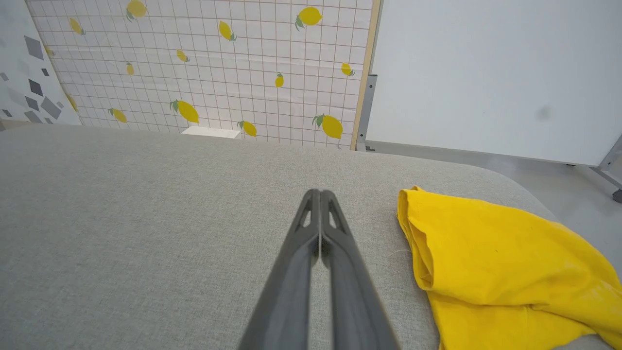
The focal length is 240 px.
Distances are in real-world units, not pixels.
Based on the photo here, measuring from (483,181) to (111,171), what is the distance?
577mm

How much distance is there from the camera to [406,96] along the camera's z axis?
3.241 ft

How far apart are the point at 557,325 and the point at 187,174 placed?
43.1 cm

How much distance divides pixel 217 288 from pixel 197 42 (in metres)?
0.88

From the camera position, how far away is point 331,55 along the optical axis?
788mm

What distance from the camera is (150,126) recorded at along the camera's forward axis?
40.48 inches

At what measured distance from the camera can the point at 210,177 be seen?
0.34 m

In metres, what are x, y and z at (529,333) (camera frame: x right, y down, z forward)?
(0.176, 0.129, 0.185)

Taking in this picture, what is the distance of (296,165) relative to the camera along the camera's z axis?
0.38 m

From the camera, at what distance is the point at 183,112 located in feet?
3.18

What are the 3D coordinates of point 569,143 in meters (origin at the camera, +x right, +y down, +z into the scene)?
(1.098, -0.132, 0.985)

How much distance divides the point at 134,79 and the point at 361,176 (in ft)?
3.33

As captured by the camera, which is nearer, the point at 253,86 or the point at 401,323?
the point at 401,323

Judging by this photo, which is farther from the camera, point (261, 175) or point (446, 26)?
point (446, 26)

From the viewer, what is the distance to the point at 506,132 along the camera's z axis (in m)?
1.01

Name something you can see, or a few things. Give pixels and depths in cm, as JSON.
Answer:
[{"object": "garment", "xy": [486, 253], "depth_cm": 22.7}]

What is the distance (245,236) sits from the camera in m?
0.26
